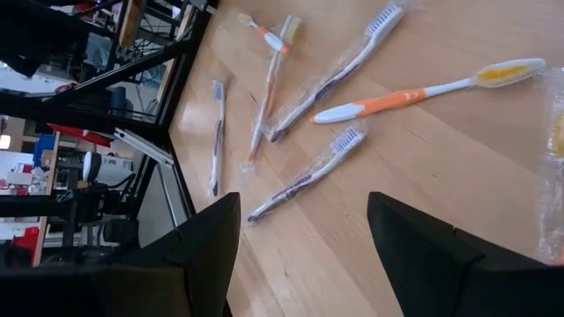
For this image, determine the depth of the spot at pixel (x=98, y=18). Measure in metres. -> The depth is 1.880 metres.
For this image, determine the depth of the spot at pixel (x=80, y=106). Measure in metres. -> The depth is 0.575 metres.
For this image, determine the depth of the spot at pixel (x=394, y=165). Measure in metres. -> The depth is 0.220 metres.
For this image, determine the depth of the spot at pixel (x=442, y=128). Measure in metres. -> The depth is 0.196 metres.
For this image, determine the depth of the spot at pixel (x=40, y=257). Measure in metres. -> The depth is 3.103 metres.
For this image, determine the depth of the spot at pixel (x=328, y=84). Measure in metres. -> The depth is 0.280 metres.
